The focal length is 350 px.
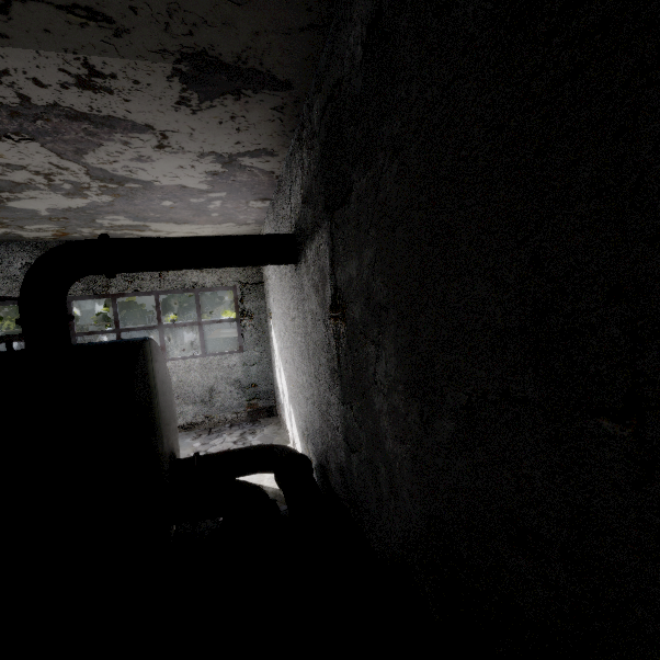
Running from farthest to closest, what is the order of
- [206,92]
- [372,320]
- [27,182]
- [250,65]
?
[27,182], [206,92], [250,65], [372,320]

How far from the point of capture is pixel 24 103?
180 inches

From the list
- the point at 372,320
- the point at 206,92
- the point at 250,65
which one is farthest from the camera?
the point at 206,92

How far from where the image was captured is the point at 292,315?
313 inches

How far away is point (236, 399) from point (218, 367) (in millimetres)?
1361

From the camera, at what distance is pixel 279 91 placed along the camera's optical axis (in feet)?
15.5

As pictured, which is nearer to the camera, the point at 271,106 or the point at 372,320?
the point at 372,320

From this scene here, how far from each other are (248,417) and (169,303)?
36.3 metres

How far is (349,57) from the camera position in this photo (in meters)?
3.34

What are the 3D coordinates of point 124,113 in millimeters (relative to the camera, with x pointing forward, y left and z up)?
(4951, 2857, 3009)

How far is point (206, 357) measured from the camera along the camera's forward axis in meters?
12.8

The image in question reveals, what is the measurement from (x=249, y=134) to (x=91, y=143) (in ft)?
8.16

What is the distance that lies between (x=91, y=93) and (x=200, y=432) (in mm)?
10470

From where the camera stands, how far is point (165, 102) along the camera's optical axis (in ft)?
15.7

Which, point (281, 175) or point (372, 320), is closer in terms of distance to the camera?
point (372, 320)

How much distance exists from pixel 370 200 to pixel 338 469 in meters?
4.00

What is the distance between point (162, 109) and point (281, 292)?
487cm

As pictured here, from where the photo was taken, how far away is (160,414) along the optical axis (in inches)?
254

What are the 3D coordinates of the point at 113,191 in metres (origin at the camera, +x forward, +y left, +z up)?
(7.74, 4.70, 3.01)

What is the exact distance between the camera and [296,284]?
7061 millimetres

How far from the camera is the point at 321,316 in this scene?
5379mm

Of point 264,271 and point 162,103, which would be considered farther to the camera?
point 264,271

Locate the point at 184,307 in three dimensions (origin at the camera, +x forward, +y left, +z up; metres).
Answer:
(45.22, 18.53, 2.83)
